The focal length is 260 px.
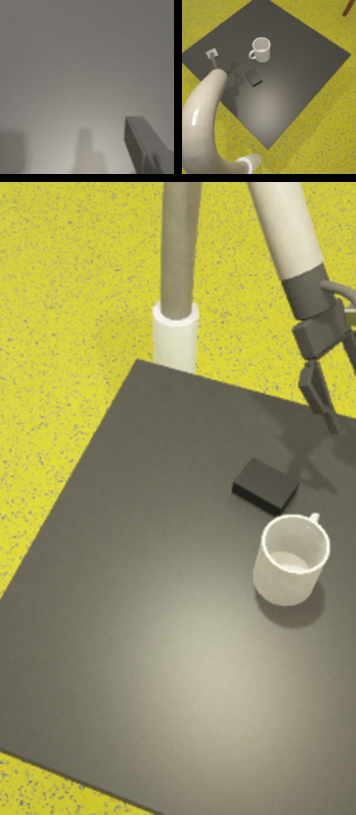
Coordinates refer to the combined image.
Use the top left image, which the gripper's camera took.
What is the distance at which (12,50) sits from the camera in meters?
0.32

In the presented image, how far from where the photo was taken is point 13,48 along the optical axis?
31.8 cm

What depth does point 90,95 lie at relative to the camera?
1.018ft

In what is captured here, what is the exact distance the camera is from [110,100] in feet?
1.02
